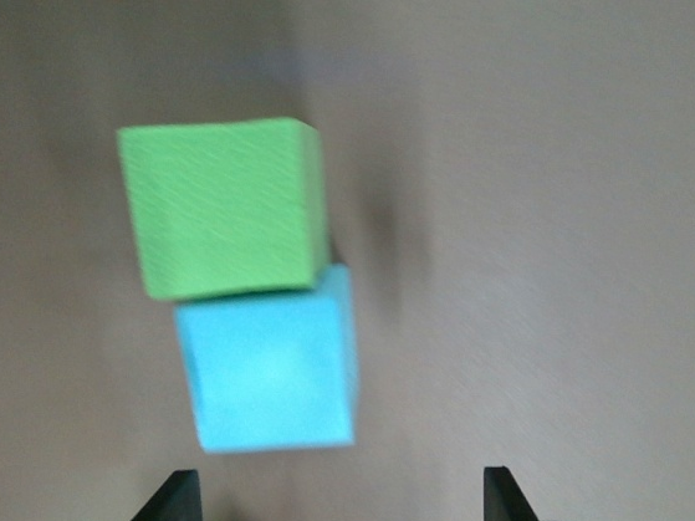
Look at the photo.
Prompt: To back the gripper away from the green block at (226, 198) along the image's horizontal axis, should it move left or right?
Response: right

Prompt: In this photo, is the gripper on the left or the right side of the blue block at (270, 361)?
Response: right

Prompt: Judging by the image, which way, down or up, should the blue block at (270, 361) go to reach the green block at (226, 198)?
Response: up

